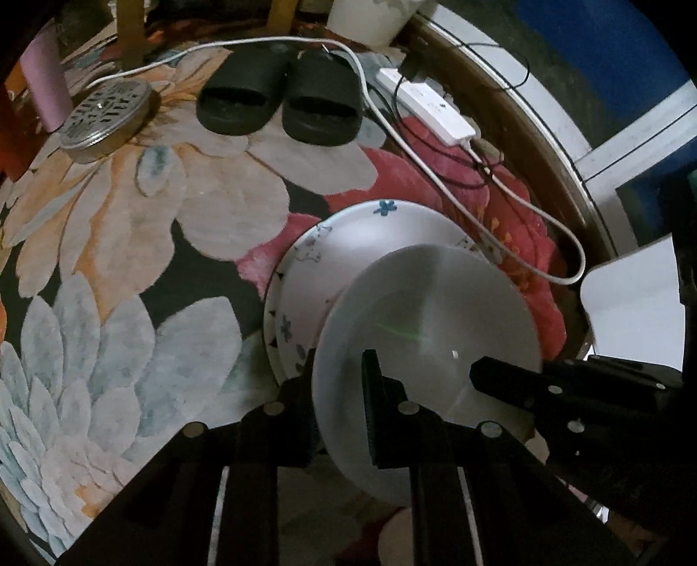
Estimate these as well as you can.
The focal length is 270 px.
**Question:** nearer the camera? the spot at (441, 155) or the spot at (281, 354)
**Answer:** The spot at (281, 354)

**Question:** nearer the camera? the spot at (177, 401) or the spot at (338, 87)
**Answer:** The spot at (177, 401)

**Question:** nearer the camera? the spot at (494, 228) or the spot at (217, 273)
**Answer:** The spot at (217, 273)

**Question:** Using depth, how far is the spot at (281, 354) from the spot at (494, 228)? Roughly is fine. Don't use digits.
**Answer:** Thirty-three centimetres

